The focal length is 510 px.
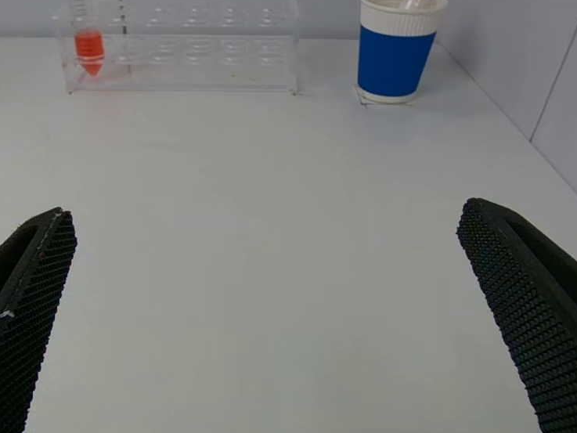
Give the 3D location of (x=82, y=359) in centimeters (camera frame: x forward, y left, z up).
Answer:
(24.8, 10.6, -7.4)

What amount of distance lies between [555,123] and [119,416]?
0.40 meters

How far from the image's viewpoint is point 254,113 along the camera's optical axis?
0.49m

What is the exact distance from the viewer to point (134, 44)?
0.58 metres

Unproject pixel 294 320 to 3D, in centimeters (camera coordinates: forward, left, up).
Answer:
(28.3, -0.3, -5.8)

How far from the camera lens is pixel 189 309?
28.3 centimetres

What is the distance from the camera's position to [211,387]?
9.56 inches

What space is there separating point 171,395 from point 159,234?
4.92 inches

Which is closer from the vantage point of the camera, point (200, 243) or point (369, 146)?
point (200, 243)

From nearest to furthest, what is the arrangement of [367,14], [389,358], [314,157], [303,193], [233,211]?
[389,358] → [233,211] → [303,193] → [314,157] → [367,14]

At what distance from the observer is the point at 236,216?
0.36 meters

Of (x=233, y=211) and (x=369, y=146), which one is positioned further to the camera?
(x=369, y=146)

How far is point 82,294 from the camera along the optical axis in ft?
0.93

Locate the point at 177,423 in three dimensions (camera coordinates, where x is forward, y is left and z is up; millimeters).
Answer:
(225, 51, -95)

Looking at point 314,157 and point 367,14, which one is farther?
point 367,14

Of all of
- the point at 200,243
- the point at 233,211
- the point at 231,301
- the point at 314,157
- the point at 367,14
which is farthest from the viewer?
the point at 367,14

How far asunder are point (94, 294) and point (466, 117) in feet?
1.26

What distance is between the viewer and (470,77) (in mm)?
590

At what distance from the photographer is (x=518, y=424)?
0.797 feet

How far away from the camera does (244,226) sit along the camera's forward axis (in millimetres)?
347

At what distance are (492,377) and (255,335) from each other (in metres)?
0.12

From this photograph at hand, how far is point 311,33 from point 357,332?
1.663ft

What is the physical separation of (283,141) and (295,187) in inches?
2.79
